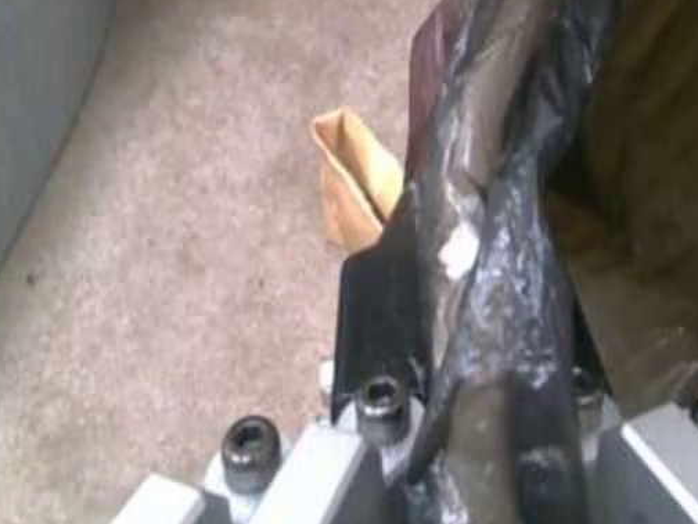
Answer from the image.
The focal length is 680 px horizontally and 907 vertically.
Question: Identify whichever of the point at (125, 71) and the point at (320, 214) lies farther from the camera. Reply in plain English.
Answer: The point at (125, 71), it's more distant.

Question: If I'm looking through this camera, how far away is the point at (172, 218)? Reply in plain English.
Answer: It's 28 in away.

Question: For the log: distance between the point at (172, 218) and the point at (320, 214)? Reply in plain English.
Answer: ~6 in

Question: From this vantage point, how far off is the point at (299, 234)? Reply in plain English.
Answer: Somewhere near 27 in.

Question: The point at (86, 358) is how far from the camera? Reply in plain English.
Answer: Roughly 25 in from the viewpoint.

Question: Tell me how far into the scene the point at (351, 144) sits, measured from the camera. Reply in plain English.
Answer: Around 28 in.

